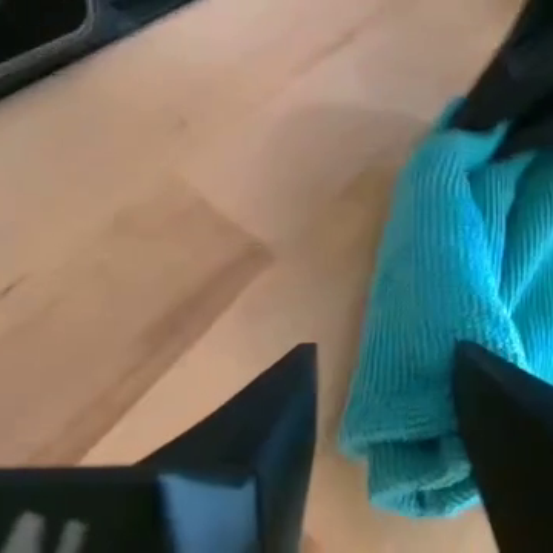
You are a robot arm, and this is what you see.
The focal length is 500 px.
the teal towel located at (538,261) horizontal side vs hand = right
distance from camera to the teal towel located at (538,261) (inches) = 6.2
vertical aim offset for the teal towel located at (538,261), gripper frame (inches) = up 0.2
